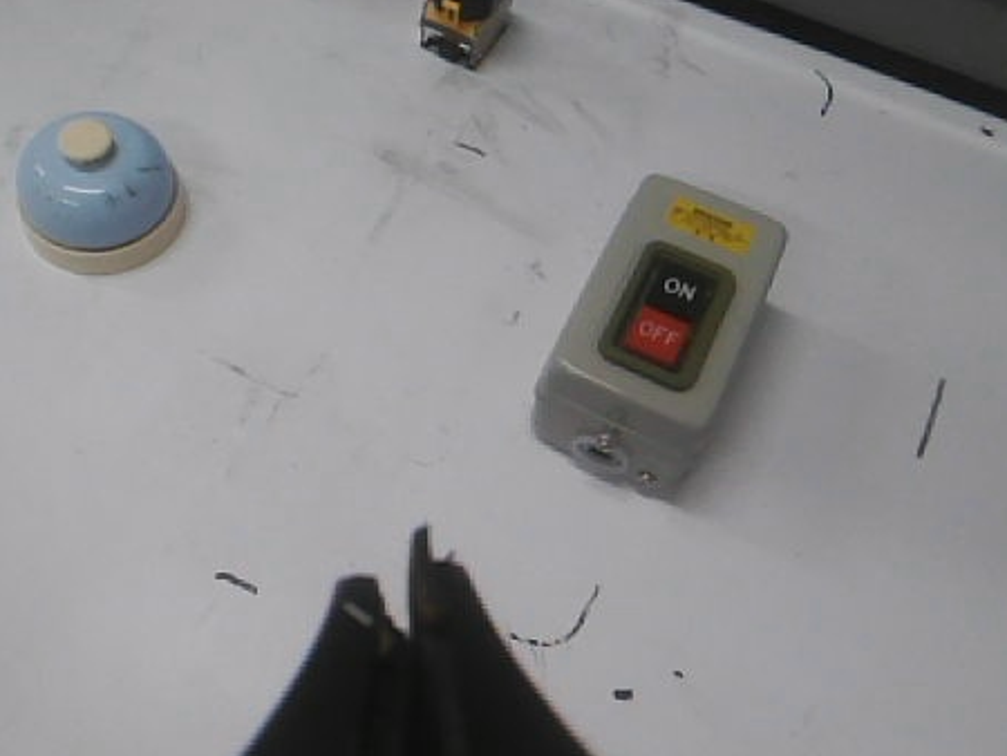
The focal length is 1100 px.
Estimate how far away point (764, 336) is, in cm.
42.5
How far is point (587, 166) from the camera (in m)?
0.47
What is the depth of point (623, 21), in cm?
51.0
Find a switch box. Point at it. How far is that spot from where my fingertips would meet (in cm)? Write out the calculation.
Where the fingertips would meet: pixel (413, 658), depth ≈ 11.7 cm
Switch box: pixel (638, 376), depth ≈ 35.4 cm
Forward = object depth - fingertip depth = 35.4 - 11.7 = 23.7 cm
Right of the fingertips ≈ 7.8 cm
Down from the fingertips ≈ -2.5 cm
Straight-line distance = √(forward² + right² + down²) = √(23.7² + 7.8² + (-2.5)²) = 25.1 cm
